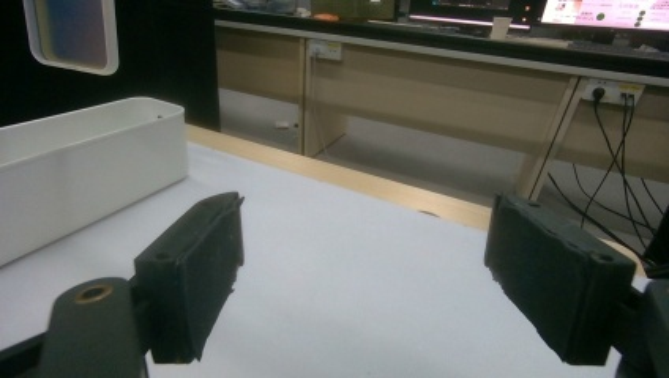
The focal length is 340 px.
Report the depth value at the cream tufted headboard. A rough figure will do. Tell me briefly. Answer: I can't spot any cream tufted headboard.
At which pixel can you see the tray, and how far away, in mm? Answer: (x=87, y=169), 346 mm
